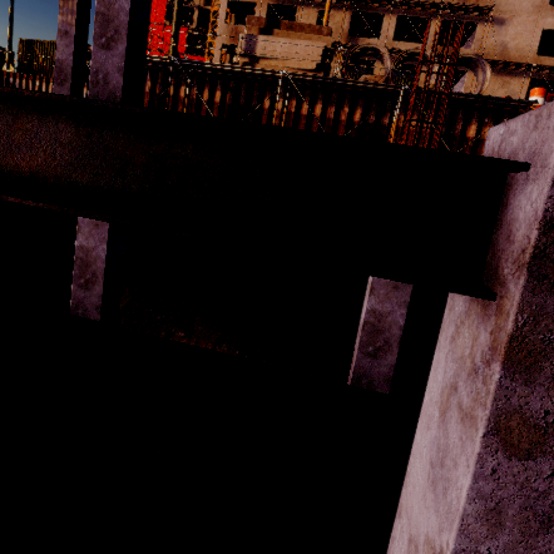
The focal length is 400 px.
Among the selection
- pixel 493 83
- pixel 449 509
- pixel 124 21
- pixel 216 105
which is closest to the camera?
pixel 449 509

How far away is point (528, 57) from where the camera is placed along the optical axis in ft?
106

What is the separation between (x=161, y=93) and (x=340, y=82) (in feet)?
24.4

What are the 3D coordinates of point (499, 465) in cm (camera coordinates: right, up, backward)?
(57, -47, -108)

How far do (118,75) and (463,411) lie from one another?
6.81 meters

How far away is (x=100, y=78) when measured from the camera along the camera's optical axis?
6.17 metres

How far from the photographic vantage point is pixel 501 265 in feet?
3.62

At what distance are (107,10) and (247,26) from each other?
13996mm

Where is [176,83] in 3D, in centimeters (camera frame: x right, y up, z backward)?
(-404, 780, -1530)

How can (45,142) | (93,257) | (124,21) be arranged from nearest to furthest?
(45,142) < (124,21) < (93,257)

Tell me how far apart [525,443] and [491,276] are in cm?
43

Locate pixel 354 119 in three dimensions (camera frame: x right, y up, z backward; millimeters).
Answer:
(2865, 5909, -14338)

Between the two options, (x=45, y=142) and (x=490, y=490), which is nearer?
(x=490, y=490)

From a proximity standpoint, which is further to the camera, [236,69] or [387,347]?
[236,69]

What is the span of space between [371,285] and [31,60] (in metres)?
31.4

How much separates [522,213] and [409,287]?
511 centimetres

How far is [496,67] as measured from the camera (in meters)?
32.8

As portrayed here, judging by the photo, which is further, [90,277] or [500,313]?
[90,277]

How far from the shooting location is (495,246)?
1.17 metres

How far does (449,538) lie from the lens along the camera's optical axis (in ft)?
3.87

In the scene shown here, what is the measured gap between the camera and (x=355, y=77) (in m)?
30.7

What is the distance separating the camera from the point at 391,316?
6109mm

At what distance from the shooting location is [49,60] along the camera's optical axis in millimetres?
25935
